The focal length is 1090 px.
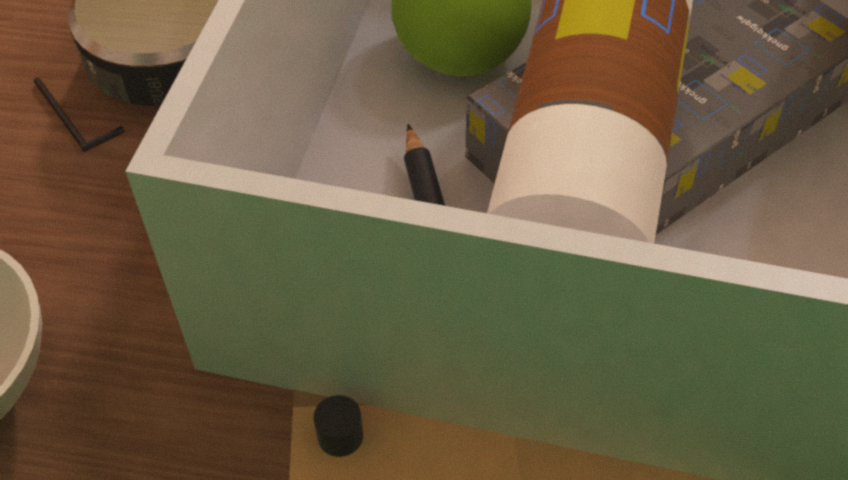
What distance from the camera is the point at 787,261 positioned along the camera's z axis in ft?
1.513

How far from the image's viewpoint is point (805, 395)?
347 mm

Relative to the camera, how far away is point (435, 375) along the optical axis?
39.4 cm

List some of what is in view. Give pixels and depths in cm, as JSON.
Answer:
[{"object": "hex key", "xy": [70, 125], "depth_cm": 51.6}]

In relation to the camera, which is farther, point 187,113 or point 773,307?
point 187,113

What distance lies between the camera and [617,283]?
0.326 m

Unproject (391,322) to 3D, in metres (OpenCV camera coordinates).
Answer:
(-0.011, 0.028, 0.374)

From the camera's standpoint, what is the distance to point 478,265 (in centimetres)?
33.6

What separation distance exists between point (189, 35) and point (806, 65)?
278 millimetres

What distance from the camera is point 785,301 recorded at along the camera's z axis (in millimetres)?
313

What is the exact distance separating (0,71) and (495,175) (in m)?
0.256

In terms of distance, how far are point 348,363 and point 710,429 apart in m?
0.131

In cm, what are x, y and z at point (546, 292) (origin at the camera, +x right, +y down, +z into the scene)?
(3.8, 1.6, 33.8)

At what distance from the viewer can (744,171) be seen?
489mm

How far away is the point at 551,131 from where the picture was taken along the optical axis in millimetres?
379

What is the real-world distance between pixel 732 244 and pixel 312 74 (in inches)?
7.83

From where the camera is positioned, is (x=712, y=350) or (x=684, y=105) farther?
(x=684, y=105)

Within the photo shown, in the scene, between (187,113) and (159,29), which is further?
(159,29)
